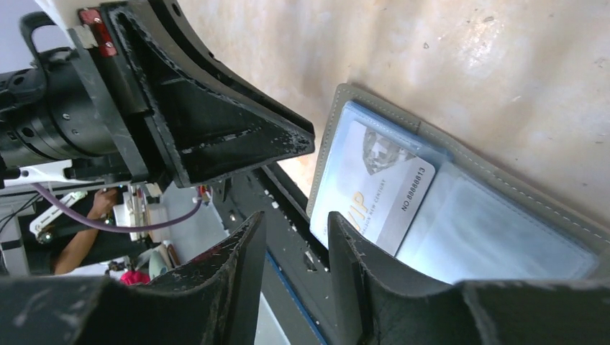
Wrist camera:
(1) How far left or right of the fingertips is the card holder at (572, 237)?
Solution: Right: 98 mm.
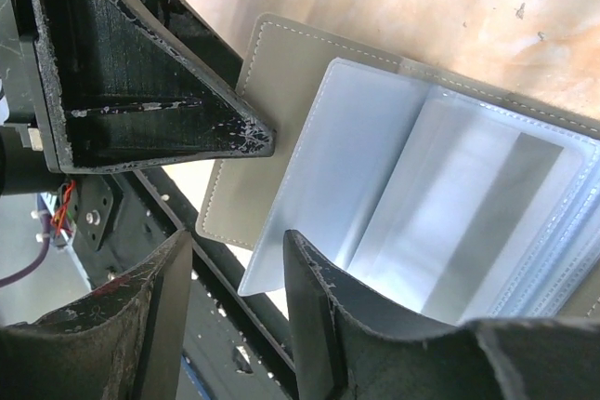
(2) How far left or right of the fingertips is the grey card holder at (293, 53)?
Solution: Right: 22 mm.
